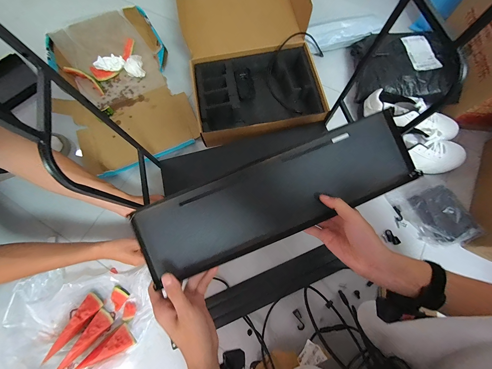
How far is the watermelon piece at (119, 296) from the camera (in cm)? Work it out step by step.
Opposite edges: (128, 292), (115, 310)
Physical span ≈ 5.7 cm
Apparent span = √((128 − 115)² + (310 − 292)²) = 22 px
Focal length ≈ 210 px
Distance = focal length × physical span ÷ apparent span = 210 × 5.7 ÷ 22 = 54.4 cm
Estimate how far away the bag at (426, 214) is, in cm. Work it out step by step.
Opposite edges: (412, 181), (460, 244)
Physical span ≈ 20.3 cm
Apparent span = √((460 − 412)² + (244 − 181)²) = 79 px
Distance = focal length × physical span ÷ apparent span = 210 × 20.3 ÷ 79 = 54.0 cm
